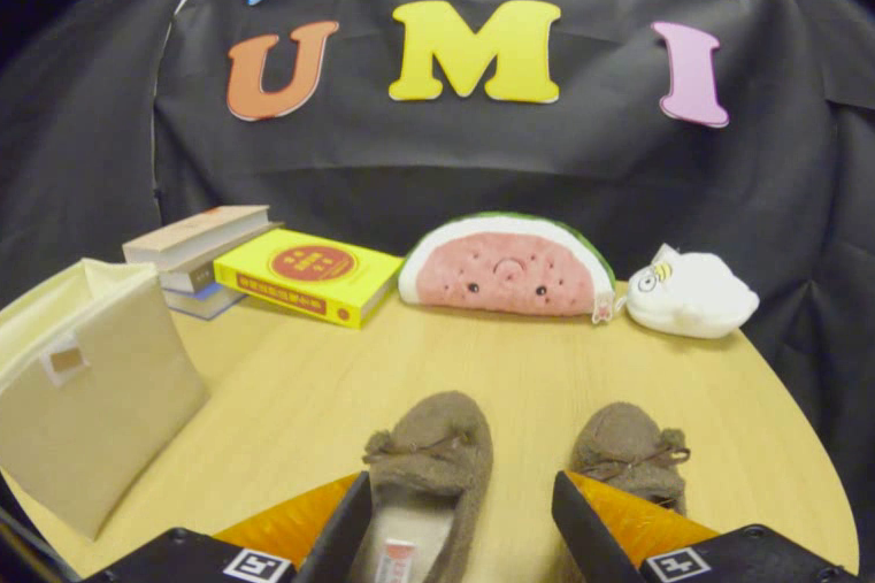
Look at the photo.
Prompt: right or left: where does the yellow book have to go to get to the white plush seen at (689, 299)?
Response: right

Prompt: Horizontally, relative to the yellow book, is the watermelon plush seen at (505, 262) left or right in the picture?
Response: right

